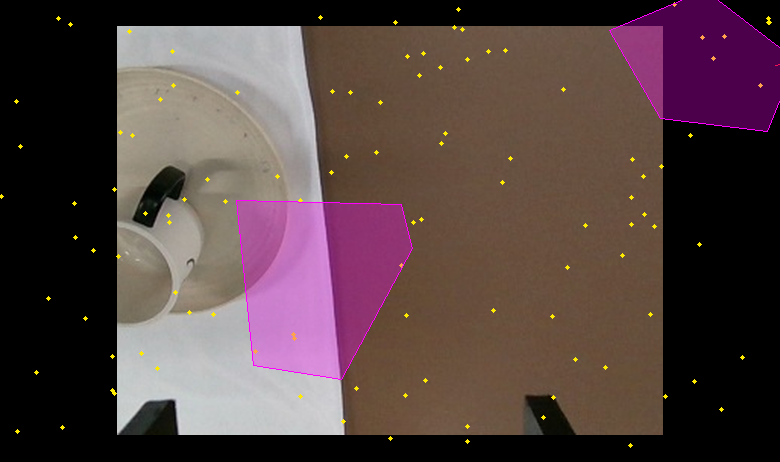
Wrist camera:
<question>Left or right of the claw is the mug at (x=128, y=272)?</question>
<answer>left</answer>
